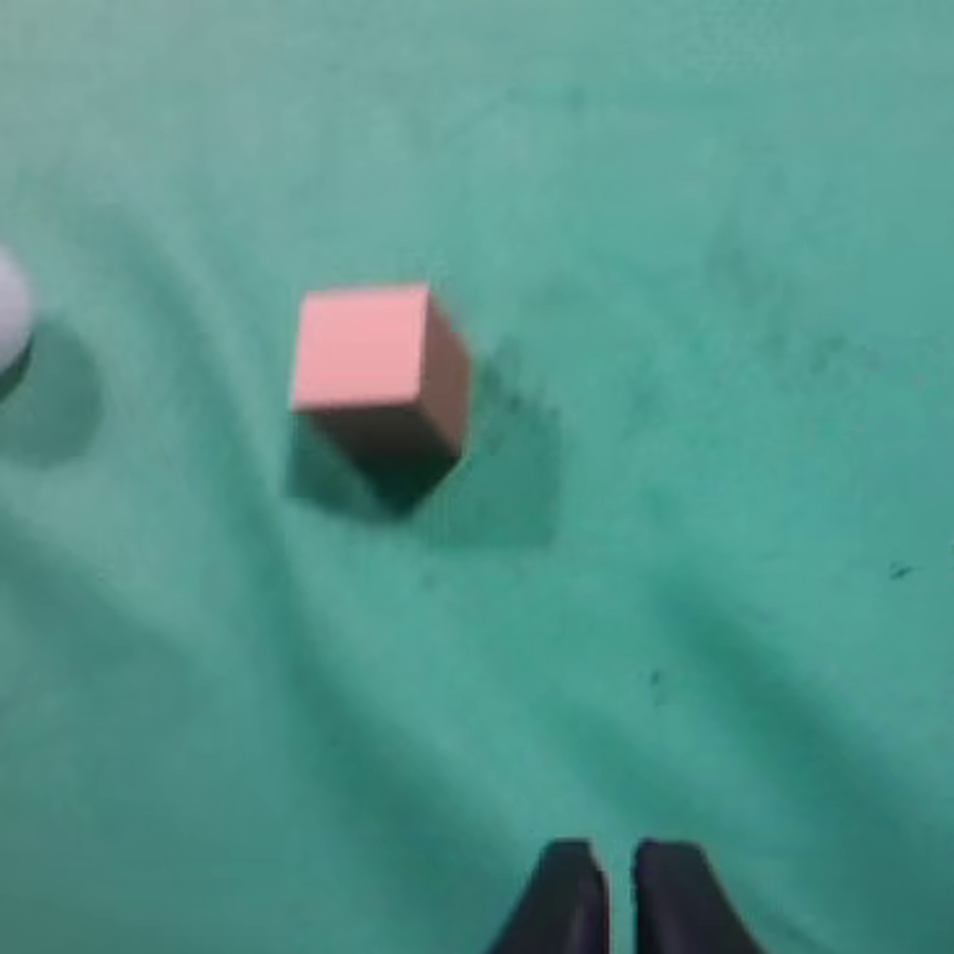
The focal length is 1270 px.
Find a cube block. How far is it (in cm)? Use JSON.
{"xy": [384, 364], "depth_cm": 28.2}
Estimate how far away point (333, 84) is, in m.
0.35
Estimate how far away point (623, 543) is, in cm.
28.7
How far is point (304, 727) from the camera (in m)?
0.29
